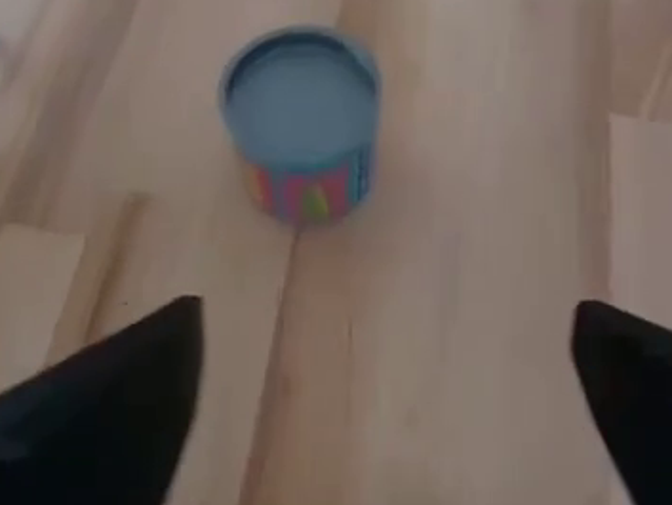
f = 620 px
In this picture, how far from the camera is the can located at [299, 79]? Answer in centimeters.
24 centimeters

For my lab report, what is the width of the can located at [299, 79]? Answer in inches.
2 inches

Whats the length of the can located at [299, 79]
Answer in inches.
3 inches

